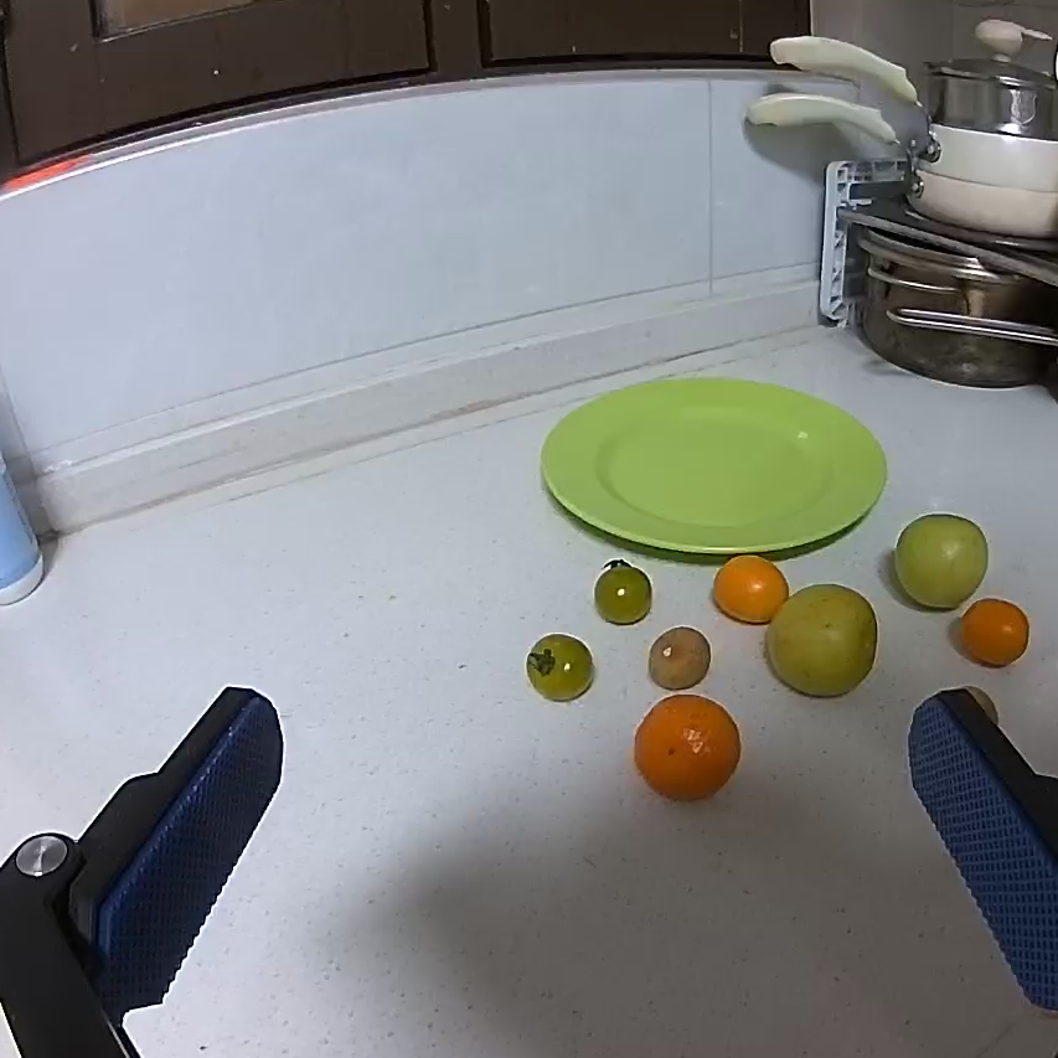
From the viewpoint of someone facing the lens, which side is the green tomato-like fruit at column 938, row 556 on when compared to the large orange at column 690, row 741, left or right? left
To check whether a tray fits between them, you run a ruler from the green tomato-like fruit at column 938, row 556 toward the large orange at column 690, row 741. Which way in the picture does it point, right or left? left
